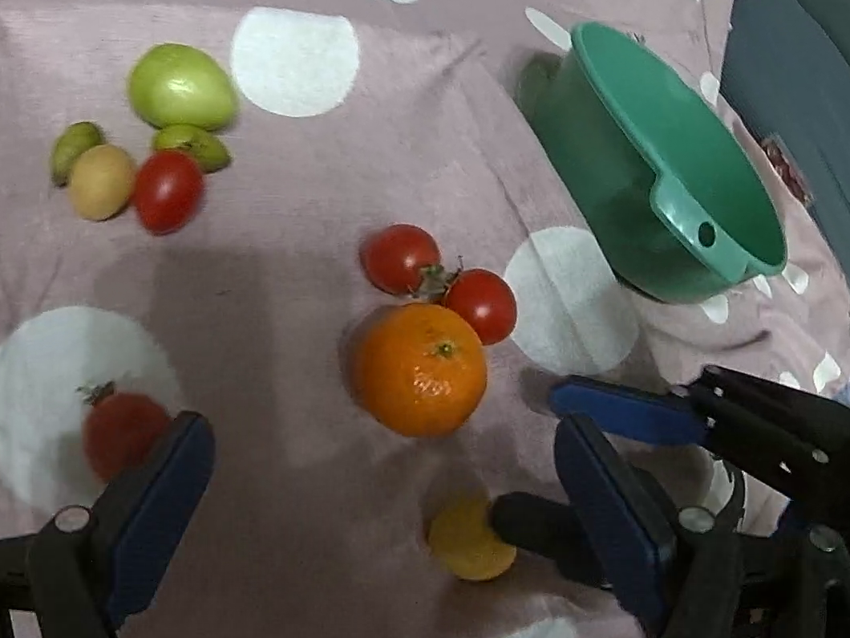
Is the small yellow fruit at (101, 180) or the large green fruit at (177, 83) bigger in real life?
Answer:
The large green fruit
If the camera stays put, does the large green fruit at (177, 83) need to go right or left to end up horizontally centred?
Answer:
Right
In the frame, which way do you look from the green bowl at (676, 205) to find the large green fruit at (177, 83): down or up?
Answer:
Up
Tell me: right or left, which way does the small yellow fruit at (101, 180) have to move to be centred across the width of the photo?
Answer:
Right
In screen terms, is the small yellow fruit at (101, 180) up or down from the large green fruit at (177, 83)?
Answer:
Down
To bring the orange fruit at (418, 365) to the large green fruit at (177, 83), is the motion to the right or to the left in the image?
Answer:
Left
